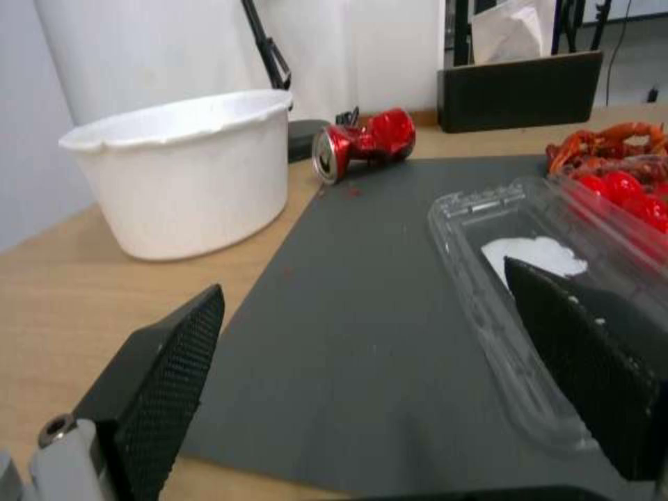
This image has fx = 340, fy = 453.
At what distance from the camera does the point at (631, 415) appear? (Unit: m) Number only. 0.070
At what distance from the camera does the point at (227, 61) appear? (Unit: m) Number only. 0.753
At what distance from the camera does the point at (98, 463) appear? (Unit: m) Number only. 0.066
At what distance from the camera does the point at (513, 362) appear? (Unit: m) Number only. 0.179
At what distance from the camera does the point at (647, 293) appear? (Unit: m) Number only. 0.197
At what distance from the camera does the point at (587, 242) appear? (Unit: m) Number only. 0.243
